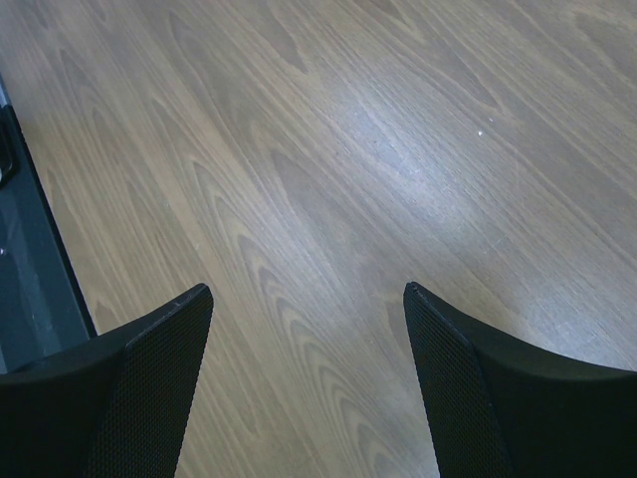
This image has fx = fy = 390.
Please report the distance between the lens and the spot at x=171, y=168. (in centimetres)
38 cm
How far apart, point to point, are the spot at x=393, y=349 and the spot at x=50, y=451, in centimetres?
23 cm
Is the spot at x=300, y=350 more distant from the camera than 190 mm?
Yes
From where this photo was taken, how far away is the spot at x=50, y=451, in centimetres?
6 cm
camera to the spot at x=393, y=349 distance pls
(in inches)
10 in
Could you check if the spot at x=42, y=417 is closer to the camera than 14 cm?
Yes
